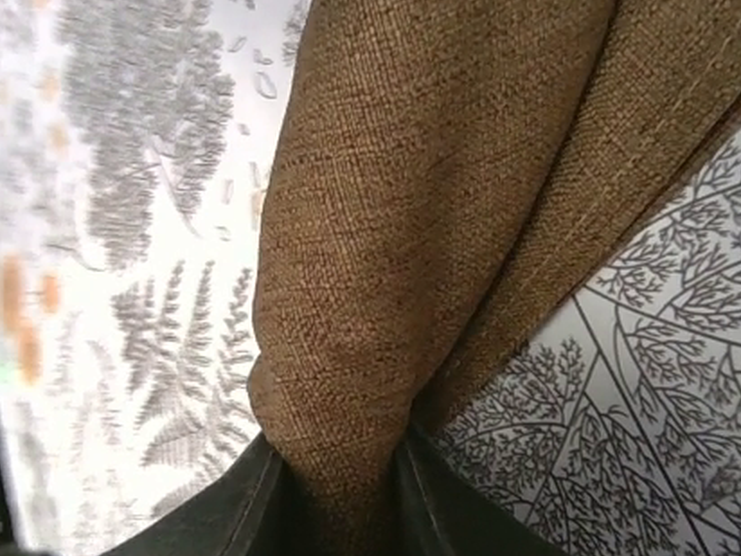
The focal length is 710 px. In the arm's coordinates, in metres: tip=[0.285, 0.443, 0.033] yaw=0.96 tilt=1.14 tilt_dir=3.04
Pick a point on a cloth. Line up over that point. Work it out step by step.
Cloth: pixel (518, 72)
Spot straight below the gripper: (391, 429)
Error right in the image: about 0.050 m
Error up in the image: about 0.059 m
Image right, in the arm's axes = (cos(yaw), sin(yaw)) = (cos(0.96), sin(0.96)) = (0.574, 0.819)
Image up, in the arm's axes = (-sin(yaw), cos(yaw)) = (-0.819, 0.574)
Move = error right * image right + error up * image up = 0.050 * (0.574, 0.819) + 0.059 * (-0.819, 0.574) = (-0.020, 0.075) m
Target = tip + move = (0.285, 0.443) + (-0.020, 0.075) = (0.265, 0.518) m
Length of the move = sqrt((-0.020)^2 + 0.075^2) = 0.078 m
Lined up already (within 0.02 m)? 0.078 >= 0.02, so no
